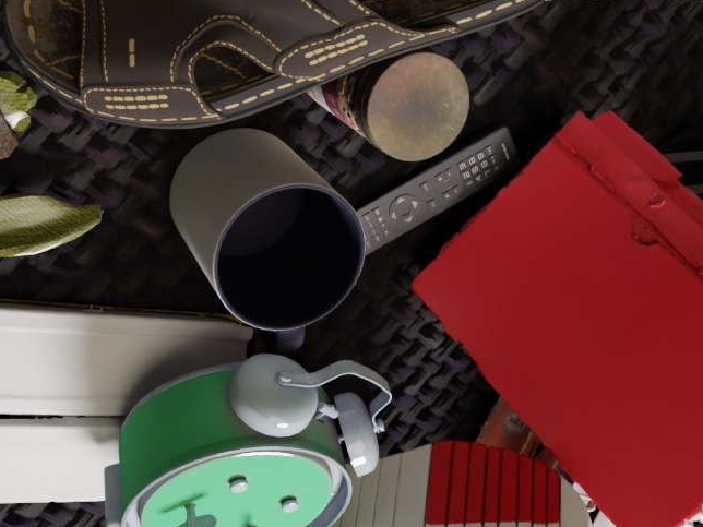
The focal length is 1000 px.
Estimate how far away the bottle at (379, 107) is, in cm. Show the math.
Endpoints: (309, 94), (470, 94)
True size ≈ 8.5 cm
Apparent size = 470 − 309 = 161 px
Depth = focal length × true size / apparent size = 1000 × 8.5 / 161 = 52.8 cm
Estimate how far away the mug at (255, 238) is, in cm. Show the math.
Endpoints: (187, 152), (339, 305)
True size ≈ 11.6 cm
Apparent size = √((339 − 187)² + (305 − 152)²) = 216 px
Depth = focal length × true size / apparent size = 1000 × 11.6 / 216 = 53.7 cm
